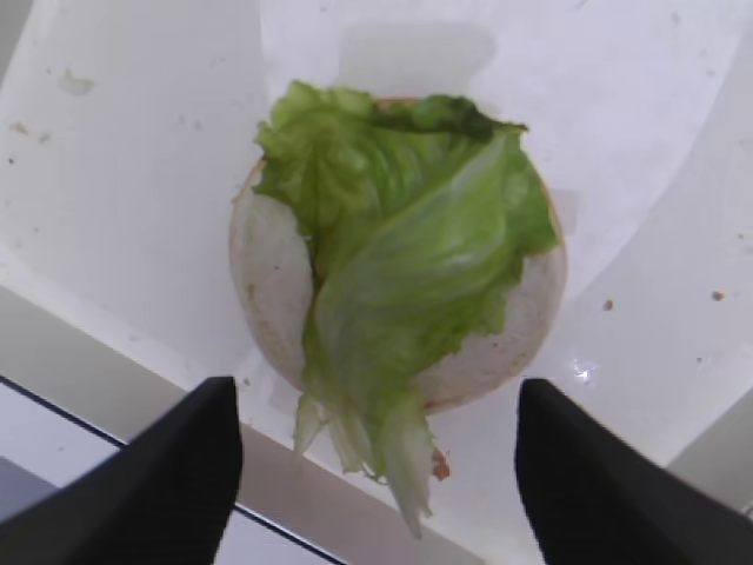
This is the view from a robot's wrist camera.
Question: Does the TCP fall short of the light green lettuce at pixel 400,272 after 1 cm along its heading? Answer yes or no.
Answer: yes

Question: How far across, left or right, is the light green lettuce at pixel 400,272 from the jaws?
Answer: For the light green lettuce at pixel 400,272: 0.5 cm to the right.

Question: In the wrist cam view, is the light green lettuce at pixel 400,272 up or down from where the gripper points, and by how much?
Answer: 2.5 cm up in the tool frame.

